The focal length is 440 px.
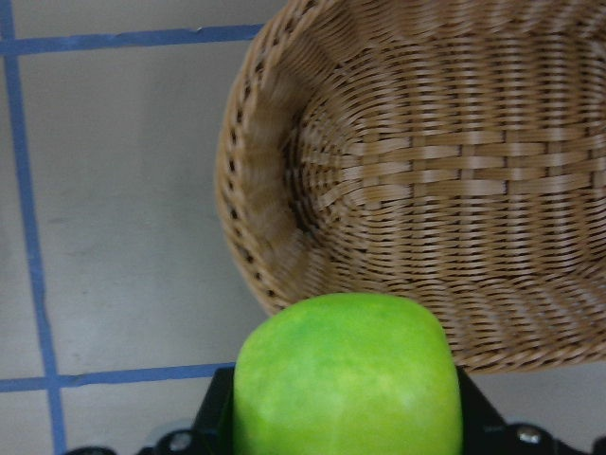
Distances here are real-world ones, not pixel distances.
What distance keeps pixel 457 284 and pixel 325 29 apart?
0.623ft

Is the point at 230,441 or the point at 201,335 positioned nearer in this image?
the point at 230,441

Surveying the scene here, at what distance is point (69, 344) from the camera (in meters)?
0.321

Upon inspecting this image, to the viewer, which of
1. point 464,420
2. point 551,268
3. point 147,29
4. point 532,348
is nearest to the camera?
point 464,420

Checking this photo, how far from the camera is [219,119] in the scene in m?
0.304

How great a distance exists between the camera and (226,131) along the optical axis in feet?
0.791

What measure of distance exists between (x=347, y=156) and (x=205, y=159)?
0.324ft

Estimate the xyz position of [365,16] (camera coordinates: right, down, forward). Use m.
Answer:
(0.036, -0.127, 0.264)

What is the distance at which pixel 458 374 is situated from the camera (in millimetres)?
141

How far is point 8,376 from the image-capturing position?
0.323 m

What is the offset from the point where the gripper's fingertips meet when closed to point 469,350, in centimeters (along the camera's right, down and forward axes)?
(8.8, 1.7, 10.9)

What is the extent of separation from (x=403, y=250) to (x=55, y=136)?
0.833ft

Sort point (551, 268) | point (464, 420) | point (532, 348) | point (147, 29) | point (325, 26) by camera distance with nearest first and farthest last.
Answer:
point (464, 420) → point (325, 26) → point (532, 348) → point (147, 29) → point (551, 268)

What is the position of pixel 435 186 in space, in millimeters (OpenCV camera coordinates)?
(91, -29, 307)

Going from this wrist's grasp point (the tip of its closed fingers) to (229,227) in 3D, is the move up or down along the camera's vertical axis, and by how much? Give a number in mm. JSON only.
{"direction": "up", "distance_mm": 57}

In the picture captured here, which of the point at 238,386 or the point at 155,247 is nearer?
the point at 238,386

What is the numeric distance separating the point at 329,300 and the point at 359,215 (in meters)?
0.149

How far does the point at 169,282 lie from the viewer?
318mm

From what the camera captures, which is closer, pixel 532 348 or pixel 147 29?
pixel 532 348

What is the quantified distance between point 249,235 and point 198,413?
5.24 inches

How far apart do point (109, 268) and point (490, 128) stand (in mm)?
286

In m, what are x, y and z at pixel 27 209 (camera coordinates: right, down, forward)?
(-0.194, -0.013, 0.307)

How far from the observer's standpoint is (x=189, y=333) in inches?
12.73

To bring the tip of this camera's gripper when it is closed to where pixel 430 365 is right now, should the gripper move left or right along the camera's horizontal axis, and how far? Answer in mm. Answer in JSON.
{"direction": "right", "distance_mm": 29}

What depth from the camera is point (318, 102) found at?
30.2 cm

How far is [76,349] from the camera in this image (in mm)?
322

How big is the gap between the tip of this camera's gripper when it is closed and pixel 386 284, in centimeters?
15.6
